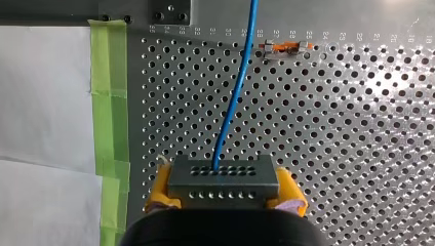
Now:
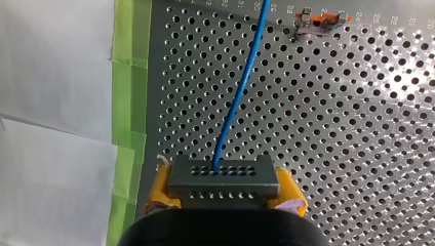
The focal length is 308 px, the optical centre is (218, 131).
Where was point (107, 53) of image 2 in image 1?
[86, 86]
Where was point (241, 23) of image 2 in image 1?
[215, 48]
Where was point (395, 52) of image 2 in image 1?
[364, 67]
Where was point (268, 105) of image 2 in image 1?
[247, 125]
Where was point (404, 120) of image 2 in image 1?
[379, 130]
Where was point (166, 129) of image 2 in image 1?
[150, 156]
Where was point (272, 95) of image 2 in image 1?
[250, 116]
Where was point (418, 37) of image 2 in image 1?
[383, 51]
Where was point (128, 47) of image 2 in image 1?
[107, 79]
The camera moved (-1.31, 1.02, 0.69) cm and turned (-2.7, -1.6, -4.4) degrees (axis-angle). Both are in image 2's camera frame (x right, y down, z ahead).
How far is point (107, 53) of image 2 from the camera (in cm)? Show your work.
In image 1: (86, 86)
Lens distortion: small
Without the rotation = (86, 86) rotated by (2.7, 1.6, 4.4) degrees = (99, 62)
Shift in y = 62 - 53 = 9 px, too small to triangulate
Depth by eye ~ 42.4 cm
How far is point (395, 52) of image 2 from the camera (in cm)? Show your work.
In image 1: (364, 67)
Lens distortion: small
Without the rotation = (364, 67) rotated by (2.7, 1.6, 4.4) degrees = (381, 63)
Shift in x = 381 - 395 = -14 px
Pixels from centre = 381 - 218 = 163 px
Depth = (focal length * move right - pixels from centre * move ahead) / shift = (308 * (-1.31) - 163 * 0.69) / (-14) = (-403.48 - 112.47) / (-14) = -515.95 / (-14) = 36.9 cm
